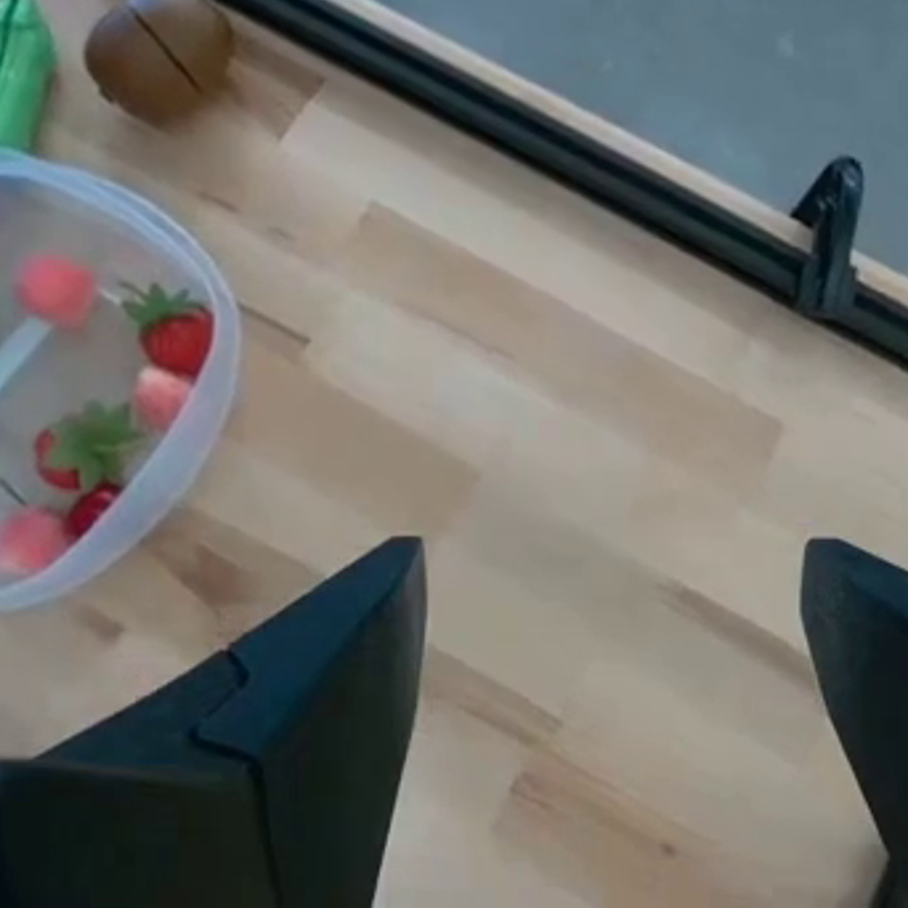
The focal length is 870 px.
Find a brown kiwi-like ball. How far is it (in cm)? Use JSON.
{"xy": [163, 43], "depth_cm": 37.6}
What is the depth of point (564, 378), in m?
0.394
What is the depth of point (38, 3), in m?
0.425
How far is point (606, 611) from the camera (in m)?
0.371
